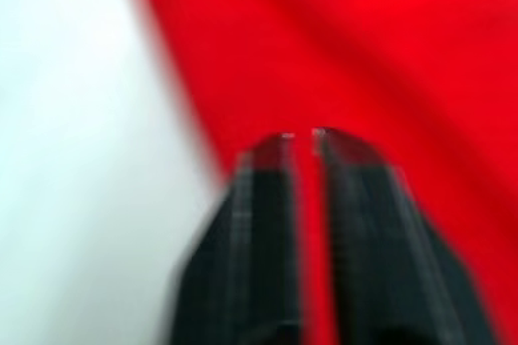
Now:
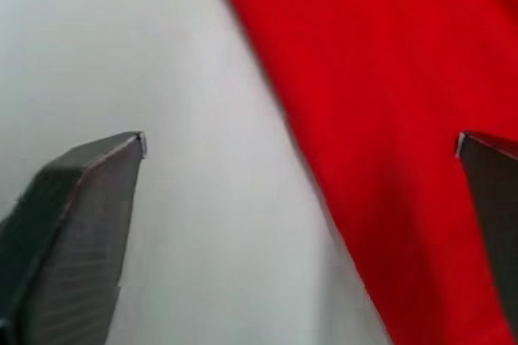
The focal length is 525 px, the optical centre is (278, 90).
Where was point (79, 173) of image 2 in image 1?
on the gripper
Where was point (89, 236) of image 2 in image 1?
on the gripper
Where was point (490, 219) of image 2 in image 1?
on the gripper
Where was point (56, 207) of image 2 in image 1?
on the gripper
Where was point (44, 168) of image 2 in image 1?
on the gripper
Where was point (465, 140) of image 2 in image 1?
on the gripper
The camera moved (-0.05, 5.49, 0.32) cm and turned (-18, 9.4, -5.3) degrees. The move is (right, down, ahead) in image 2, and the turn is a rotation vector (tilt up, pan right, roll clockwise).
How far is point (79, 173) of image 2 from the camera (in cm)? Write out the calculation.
Match in image 1: it moves with the camera, so can't triangulate
Depth ≈ 7.2 cm
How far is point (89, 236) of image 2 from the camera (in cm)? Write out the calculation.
Match in image 1: it moves with the camera, so can't triangulate
Depth ≈ 7.1 cm
